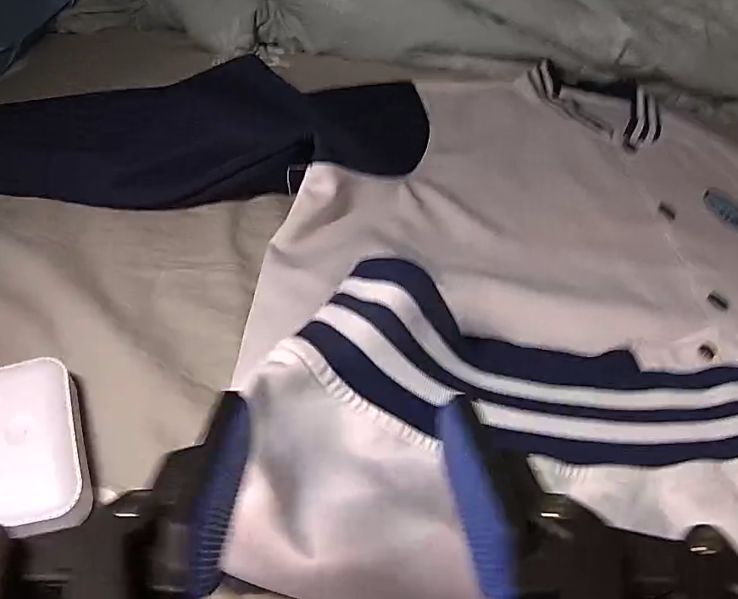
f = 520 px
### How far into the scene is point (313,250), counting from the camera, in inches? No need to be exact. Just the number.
12

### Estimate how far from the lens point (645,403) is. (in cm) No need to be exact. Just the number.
24

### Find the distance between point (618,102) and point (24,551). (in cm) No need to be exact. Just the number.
66

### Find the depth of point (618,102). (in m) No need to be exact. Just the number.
0.55

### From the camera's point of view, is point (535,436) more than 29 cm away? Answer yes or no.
No.

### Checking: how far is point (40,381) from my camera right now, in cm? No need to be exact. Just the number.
20

